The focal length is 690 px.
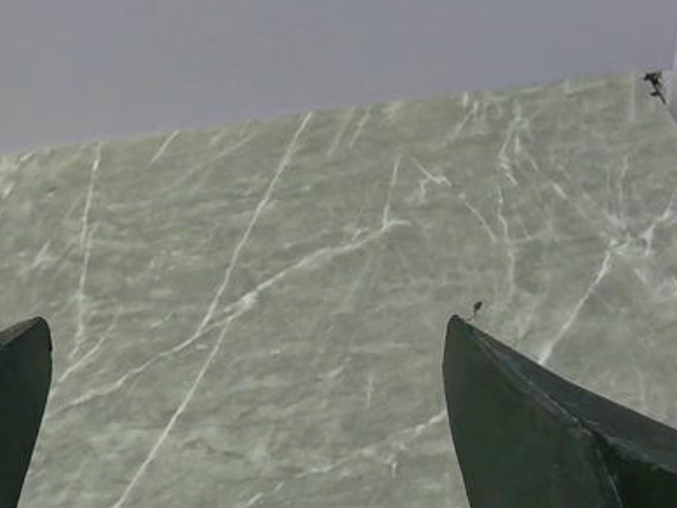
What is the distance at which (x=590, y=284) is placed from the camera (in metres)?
0.509

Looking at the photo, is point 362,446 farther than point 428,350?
No

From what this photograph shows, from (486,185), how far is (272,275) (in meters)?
0.202

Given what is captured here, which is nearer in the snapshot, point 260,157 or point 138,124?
point 260,157

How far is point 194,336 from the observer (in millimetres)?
520

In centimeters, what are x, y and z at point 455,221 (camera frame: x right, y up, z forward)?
(9.5, 2.7, 57.8)

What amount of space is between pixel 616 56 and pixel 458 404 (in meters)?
0.655

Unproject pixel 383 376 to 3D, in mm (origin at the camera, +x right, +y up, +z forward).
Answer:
(30, -84, 473)

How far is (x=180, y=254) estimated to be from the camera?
1.948 ft

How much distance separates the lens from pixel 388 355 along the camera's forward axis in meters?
0.485

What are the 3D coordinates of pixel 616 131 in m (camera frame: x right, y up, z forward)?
(0.247, 0.110, 0.637)

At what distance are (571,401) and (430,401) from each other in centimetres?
36.2

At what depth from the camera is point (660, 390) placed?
44.0 centimetres

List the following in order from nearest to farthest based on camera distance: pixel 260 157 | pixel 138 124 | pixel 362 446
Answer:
pixel 362 446 < pixel 260 157 < pixel 138 124

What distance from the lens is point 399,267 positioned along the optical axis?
1.797ft

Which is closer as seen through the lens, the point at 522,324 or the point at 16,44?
the point at 522,324

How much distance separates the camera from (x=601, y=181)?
590 millimetres

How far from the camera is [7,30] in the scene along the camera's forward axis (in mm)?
680

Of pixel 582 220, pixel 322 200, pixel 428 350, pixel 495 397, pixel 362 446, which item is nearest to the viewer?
pixel 495 397

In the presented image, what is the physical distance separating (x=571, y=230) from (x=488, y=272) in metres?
0.078

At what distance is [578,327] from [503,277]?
6.7 cm

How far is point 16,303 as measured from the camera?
575 millimetres

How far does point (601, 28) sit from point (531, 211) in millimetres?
233
